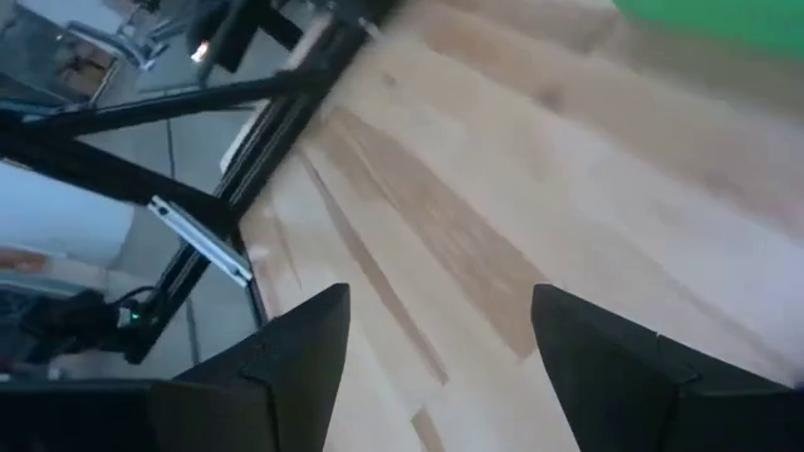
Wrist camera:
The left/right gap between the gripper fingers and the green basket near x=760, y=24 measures 15.9 centimetres right.
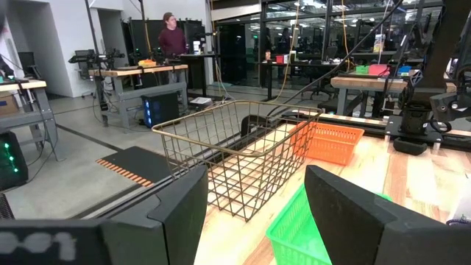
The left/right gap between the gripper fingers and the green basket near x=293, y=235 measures 6.3 centimetres right.
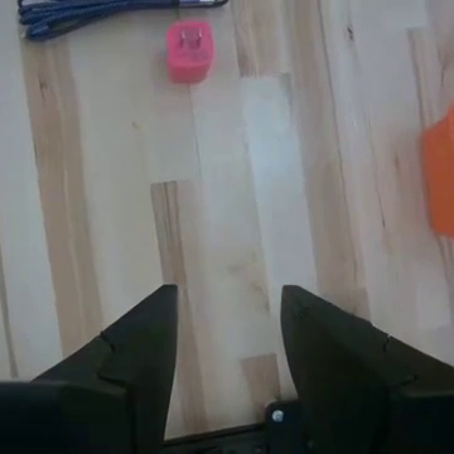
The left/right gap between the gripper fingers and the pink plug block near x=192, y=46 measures 1.0 centimetres left.
